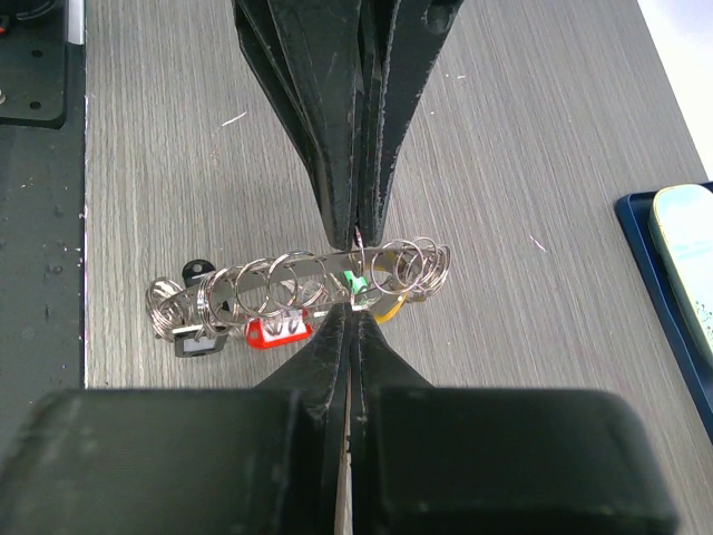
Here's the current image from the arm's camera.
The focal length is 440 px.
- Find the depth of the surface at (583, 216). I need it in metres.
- 0.448 m.
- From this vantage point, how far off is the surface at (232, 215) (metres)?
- 0.311 m.
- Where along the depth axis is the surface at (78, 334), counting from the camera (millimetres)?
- 255 mm.
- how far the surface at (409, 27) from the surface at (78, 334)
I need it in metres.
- 0.255 m.
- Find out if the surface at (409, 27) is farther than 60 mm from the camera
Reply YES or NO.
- YES.
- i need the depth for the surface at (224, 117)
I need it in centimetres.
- 33.1 cm.
